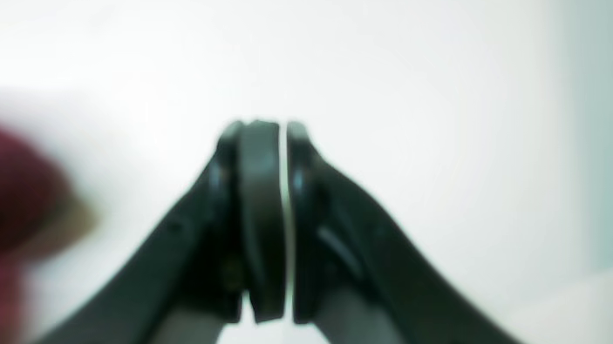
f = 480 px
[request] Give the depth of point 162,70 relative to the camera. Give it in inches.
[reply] 7.4
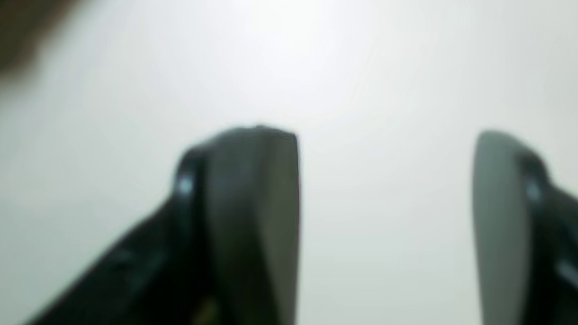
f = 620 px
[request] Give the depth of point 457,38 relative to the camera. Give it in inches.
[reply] 7.9
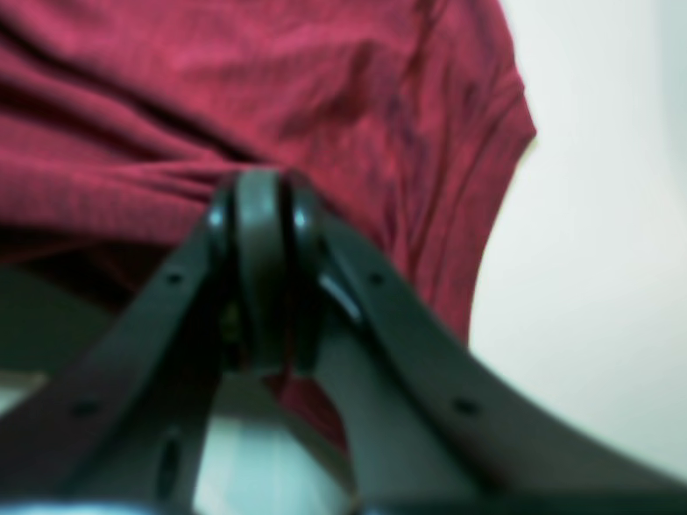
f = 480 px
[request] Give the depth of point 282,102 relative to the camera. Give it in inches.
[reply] 7.9
